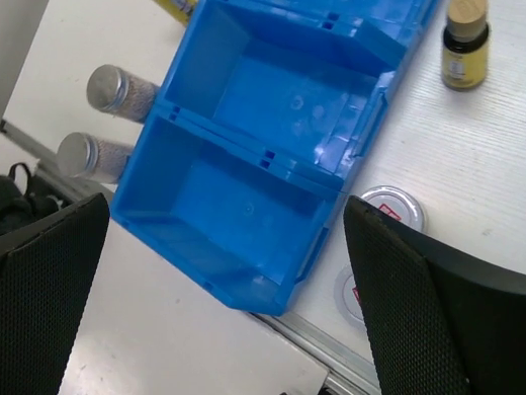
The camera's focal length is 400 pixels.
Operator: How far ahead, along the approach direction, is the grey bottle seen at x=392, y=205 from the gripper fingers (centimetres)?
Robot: About 11.1 centimetres.
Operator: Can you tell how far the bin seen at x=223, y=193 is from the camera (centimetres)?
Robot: About 54.6 centimetres.
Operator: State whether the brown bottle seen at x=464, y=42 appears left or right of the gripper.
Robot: Right.
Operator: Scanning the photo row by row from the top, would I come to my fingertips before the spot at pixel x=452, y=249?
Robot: Yes.
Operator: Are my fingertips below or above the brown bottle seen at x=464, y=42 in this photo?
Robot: Below.
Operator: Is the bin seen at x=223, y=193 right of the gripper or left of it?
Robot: Left.
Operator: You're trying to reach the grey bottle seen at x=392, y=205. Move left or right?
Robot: Right.
